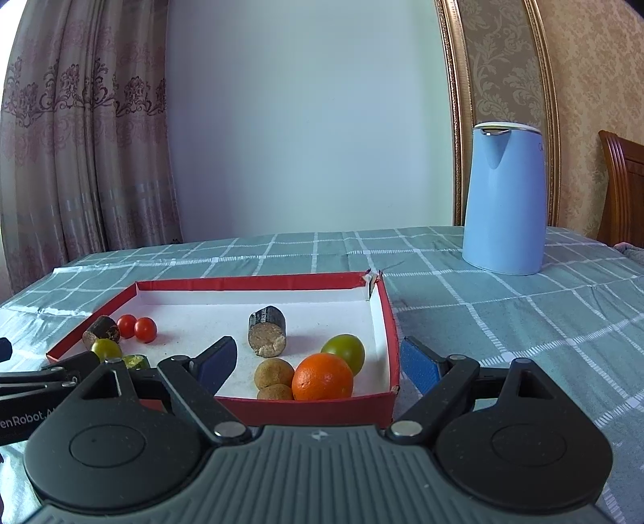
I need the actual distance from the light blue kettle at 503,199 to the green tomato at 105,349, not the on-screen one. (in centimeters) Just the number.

52.0

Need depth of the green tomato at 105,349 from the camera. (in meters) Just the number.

0.217

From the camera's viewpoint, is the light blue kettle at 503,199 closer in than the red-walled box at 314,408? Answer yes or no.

no

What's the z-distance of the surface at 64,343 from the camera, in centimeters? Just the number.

21.9

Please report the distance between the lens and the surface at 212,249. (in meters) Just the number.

0.601

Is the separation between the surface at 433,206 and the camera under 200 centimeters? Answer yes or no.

yes

